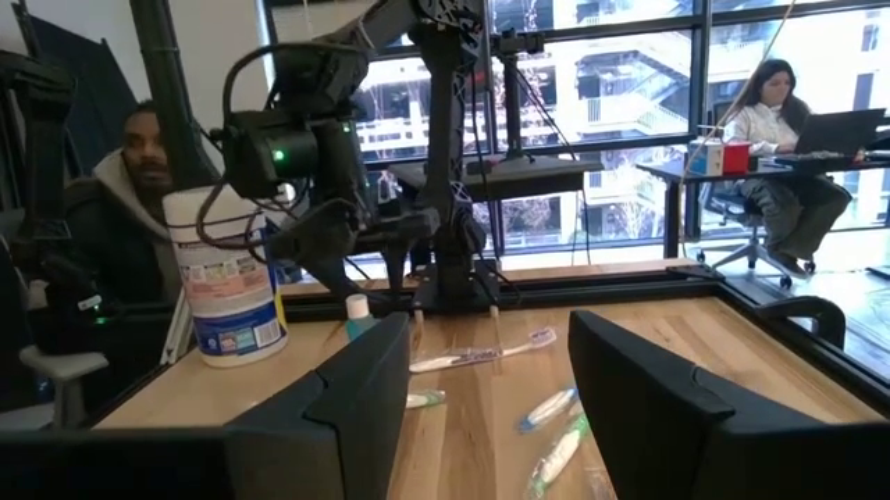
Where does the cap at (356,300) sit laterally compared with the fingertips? I'd say 11.5 centimetres left.
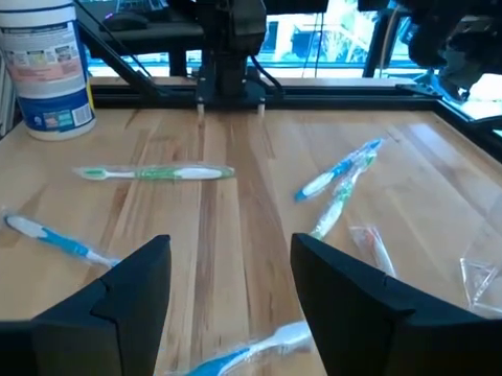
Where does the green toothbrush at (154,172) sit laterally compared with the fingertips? I'd say 7.5 centimetres left.
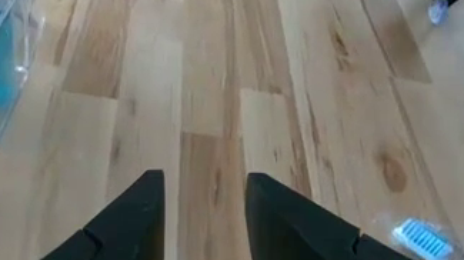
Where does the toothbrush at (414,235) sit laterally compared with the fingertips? I'd say 14.1 centimetres right.
